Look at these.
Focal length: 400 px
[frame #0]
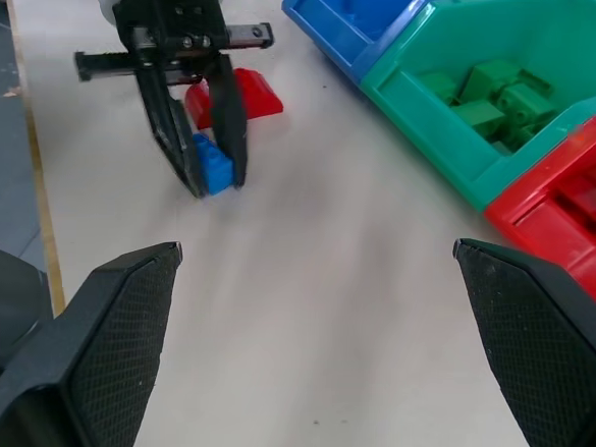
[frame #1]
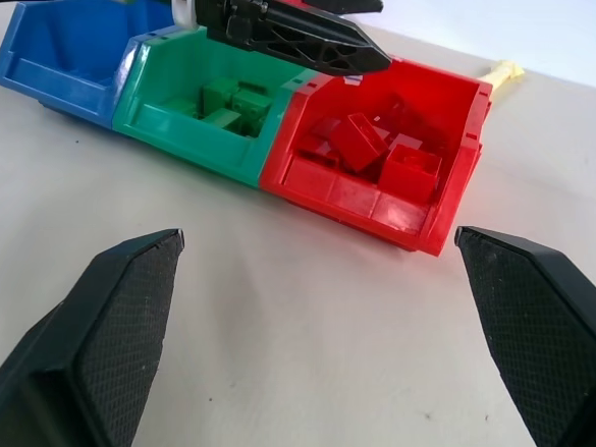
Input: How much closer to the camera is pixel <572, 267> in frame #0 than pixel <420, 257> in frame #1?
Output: 6.7 cm
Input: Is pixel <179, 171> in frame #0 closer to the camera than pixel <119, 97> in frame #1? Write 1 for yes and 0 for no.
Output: 1
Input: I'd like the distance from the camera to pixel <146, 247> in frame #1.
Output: 8.0 cm
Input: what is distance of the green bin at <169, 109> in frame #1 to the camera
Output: 27.9 cm
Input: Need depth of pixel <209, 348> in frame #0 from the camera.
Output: 17.6 cm
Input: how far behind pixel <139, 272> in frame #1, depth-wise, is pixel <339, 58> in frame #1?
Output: 15.1 cm
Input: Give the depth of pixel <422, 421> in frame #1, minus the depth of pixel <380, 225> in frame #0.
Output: -5.5 cm
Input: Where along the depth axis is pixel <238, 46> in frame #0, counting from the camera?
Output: 23.2 cm
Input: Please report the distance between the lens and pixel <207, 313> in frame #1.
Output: 20.4 cm
